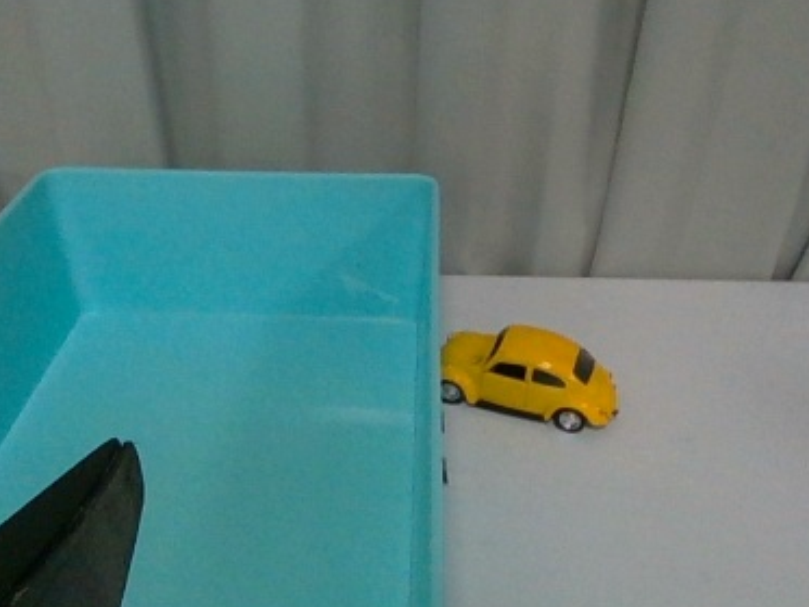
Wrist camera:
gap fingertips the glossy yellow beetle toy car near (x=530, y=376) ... 37.8cm
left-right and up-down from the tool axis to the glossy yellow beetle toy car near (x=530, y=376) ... right 6.4cm, then down 22.0cm
